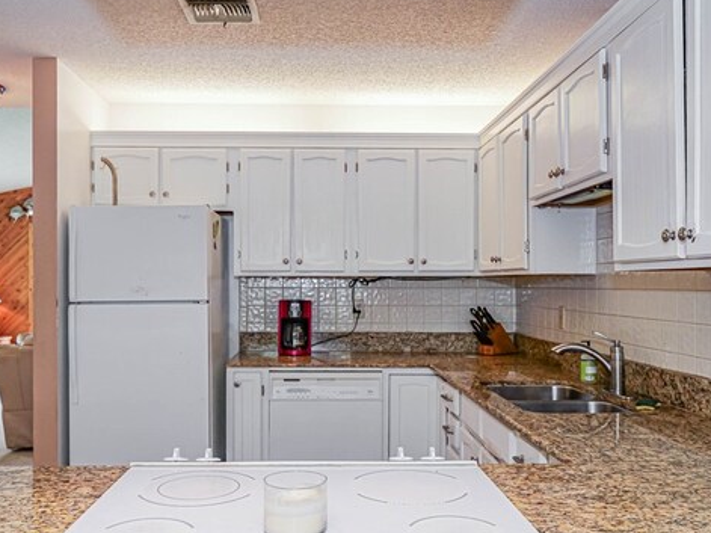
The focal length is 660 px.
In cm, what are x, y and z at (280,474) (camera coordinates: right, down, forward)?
(-12, 33, 103)

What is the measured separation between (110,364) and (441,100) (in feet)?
8.01

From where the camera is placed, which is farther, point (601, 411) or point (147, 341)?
point (147, 341)

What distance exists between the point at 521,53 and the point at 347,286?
1709mm

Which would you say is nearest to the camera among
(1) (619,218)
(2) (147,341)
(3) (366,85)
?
(1) (619,218)

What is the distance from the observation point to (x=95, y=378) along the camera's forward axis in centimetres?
314

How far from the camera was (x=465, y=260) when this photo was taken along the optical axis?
12.8 ft

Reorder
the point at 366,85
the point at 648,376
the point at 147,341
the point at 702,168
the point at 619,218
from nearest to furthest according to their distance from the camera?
1. the point at 702,168
2. the point at 619,218
3. the point at 648,376
4. the point at 147,341
5. the point at 366,85

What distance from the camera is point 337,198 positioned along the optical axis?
3856 millimetres

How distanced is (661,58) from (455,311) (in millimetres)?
2577

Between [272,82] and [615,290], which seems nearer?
[615,290]

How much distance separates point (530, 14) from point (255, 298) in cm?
228

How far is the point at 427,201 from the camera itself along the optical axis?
3898 millimetres

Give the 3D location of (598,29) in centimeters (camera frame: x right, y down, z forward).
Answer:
(80, -78, 225)

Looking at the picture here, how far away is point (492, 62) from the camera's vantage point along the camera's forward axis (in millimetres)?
3405

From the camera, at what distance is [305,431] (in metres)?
3.47

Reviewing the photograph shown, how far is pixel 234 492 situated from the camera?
1.21 metres

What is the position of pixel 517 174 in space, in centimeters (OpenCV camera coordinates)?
(77, -43, 318)

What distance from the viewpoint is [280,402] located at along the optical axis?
3.48 metres

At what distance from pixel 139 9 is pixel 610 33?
1788mm

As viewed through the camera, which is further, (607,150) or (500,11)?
(500,11)

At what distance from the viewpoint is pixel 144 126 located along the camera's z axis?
13.3 ft

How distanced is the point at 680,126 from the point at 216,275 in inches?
97.9
